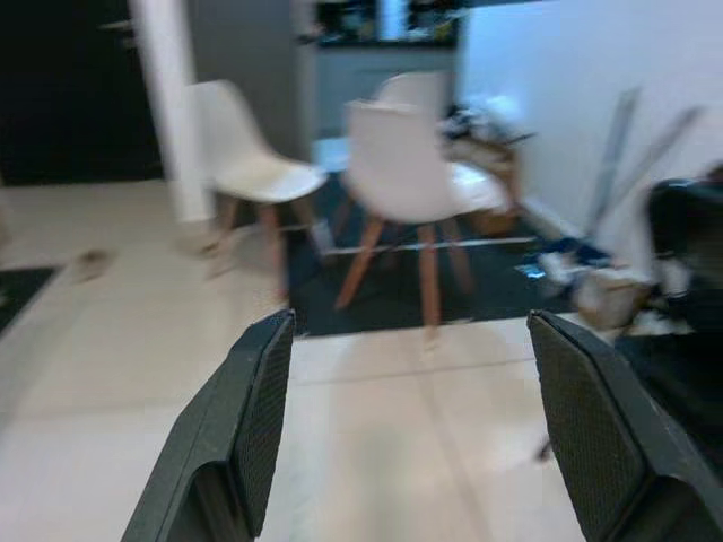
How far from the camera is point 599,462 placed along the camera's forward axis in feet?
0.242

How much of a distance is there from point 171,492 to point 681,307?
985mm

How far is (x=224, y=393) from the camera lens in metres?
0.077

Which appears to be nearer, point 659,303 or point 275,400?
point 275,400

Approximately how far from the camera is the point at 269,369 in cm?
8.5

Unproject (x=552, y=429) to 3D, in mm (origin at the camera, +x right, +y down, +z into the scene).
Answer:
(39, 34, 93)

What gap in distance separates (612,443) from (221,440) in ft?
0.198

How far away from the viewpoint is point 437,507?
89.8cm

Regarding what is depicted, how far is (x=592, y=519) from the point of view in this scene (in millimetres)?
74

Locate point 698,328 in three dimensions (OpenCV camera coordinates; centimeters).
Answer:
(60.6, 11.5, 81.0)

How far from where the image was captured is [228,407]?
0.074 meters

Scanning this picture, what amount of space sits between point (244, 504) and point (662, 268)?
0.938 m

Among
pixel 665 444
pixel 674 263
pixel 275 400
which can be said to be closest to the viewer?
pixel 665 444

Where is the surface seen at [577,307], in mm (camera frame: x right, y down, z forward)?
(697, 140, 1453)

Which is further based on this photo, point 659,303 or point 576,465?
point 659,303

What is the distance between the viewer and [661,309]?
2.808ft

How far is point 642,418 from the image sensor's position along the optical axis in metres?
0.071

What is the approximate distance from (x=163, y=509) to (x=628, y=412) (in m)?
0.070

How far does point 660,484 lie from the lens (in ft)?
0.206

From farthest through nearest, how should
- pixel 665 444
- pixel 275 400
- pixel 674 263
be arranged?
pixel 674 263 > pixel 275 400 > pixel 665 444

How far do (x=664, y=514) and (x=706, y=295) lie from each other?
3.019 feet

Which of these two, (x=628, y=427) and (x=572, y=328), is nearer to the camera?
(x=628, y=427)
